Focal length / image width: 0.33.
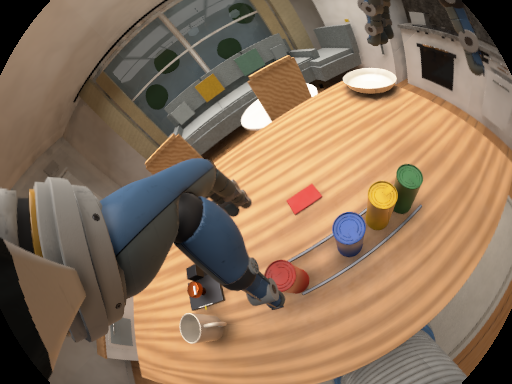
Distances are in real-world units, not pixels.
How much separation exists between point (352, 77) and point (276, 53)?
7.278 feet

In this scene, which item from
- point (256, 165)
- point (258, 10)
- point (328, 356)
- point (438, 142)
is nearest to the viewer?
point (328, 356)

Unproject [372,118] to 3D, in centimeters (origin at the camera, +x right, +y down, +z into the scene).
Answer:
(43.5, -27.4, 48.6)

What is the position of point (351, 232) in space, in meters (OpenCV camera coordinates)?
(0.164, 0.070, 0.254)

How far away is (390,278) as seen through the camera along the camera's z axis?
0.24 m

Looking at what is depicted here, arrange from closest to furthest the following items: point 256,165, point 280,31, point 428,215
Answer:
point 428,215, point 256,165, point 280,31

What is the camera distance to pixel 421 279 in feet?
0.64

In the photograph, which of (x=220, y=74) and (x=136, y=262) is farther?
(x=220, y=74)

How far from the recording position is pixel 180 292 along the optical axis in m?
0.49

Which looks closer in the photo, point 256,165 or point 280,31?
point 256,165

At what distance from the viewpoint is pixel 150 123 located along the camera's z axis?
2.44 metres

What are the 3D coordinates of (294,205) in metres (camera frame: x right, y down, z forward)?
(0.108, 0.038, 0.465)

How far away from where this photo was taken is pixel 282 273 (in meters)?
0.28

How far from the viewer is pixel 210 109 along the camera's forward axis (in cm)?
243.8

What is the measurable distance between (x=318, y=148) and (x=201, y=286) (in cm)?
57.9

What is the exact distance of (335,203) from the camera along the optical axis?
16.16 inches

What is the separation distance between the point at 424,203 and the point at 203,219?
1.556 ft

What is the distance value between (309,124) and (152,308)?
40.79 inches

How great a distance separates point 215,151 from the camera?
2.70m

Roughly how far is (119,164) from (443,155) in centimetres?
445.0

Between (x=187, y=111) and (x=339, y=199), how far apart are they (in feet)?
8.95

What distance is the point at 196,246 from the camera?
0.356ft

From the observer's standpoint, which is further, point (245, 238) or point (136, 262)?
point (245, 238)
